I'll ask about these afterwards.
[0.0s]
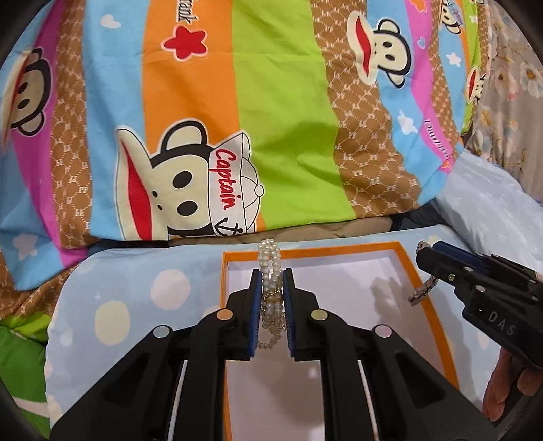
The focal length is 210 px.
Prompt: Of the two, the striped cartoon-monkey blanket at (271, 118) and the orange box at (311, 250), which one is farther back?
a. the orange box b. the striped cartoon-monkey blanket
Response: b.

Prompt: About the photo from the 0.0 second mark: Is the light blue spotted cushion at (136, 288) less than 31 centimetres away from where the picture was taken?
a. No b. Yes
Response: b.

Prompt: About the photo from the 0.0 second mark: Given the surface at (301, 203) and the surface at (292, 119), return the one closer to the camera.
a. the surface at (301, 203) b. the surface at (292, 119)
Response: b.

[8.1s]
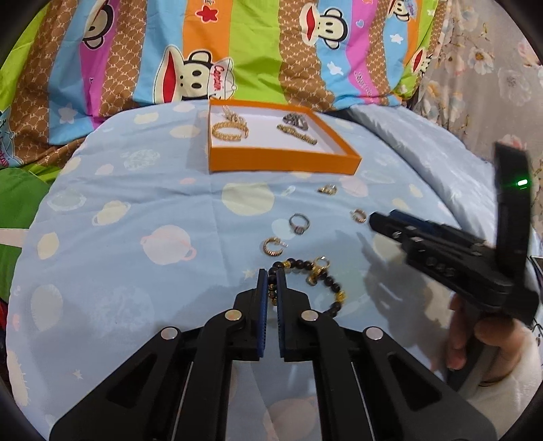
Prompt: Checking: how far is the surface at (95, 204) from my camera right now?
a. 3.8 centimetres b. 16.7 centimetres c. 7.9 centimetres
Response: b.

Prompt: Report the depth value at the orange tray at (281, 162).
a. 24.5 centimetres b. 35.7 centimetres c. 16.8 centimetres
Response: a.

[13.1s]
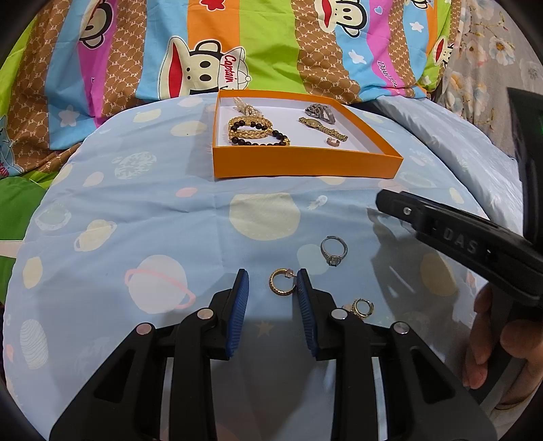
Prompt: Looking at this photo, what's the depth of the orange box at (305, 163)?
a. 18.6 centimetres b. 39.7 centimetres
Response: a.

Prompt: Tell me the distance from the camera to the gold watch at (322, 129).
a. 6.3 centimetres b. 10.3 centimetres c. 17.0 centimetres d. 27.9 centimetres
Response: d.

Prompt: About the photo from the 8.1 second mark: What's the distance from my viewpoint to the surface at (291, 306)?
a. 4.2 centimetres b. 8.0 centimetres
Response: b.

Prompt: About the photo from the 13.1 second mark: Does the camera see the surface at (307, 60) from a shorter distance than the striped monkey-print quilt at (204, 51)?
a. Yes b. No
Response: b.

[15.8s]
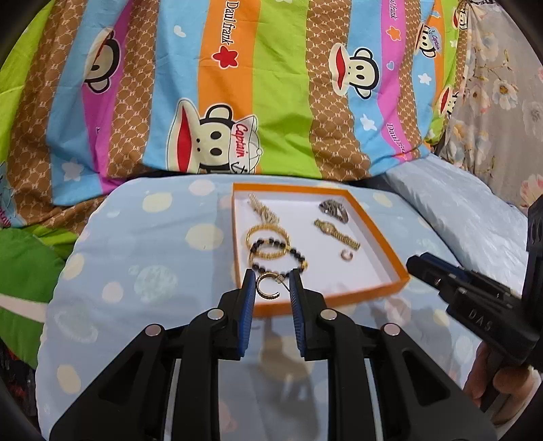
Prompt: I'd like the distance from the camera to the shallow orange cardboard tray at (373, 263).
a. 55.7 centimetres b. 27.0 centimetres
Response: b.

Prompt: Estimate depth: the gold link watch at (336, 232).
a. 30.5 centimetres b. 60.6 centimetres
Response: a.

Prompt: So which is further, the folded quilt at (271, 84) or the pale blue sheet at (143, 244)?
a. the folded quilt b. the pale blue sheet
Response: a.

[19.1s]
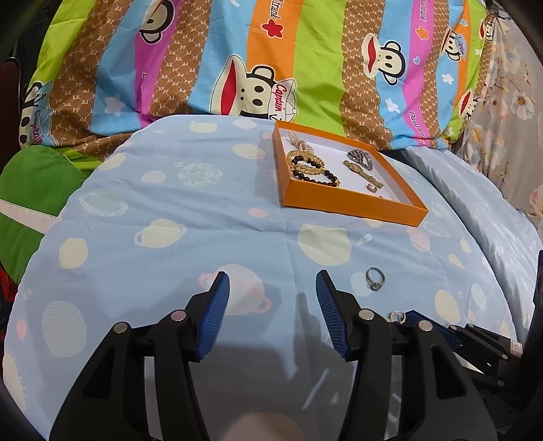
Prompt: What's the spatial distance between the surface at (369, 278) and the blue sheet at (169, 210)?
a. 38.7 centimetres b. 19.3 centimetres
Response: b.

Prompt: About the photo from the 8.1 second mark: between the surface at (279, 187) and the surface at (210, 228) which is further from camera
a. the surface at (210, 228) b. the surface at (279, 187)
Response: b.

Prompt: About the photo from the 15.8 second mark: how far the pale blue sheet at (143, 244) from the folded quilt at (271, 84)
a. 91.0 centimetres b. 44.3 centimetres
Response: b.

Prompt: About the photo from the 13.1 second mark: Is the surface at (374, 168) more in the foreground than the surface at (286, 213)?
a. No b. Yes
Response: a.

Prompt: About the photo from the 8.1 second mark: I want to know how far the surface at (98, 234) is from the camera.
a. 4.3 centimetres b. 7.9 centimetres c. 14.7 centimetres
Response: c.

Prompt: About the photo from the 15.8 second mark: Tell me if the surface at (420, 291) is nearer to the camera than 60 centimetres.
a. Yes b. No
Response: a.

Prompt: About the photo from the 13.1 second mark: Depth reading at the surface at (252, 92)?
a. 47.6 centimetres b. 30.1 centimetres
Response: b.

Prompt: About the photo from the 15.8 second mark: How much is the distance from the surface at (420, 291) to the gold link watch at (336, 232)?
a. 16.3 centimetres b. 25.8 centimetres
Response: a.

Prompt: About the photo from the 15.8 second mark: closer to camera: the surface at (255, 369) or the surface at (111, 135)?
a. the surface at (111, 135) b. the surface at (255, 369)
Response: b.

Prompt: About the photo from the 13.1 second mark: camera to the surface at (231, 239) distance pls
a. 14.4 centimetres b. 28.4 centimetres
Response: a.

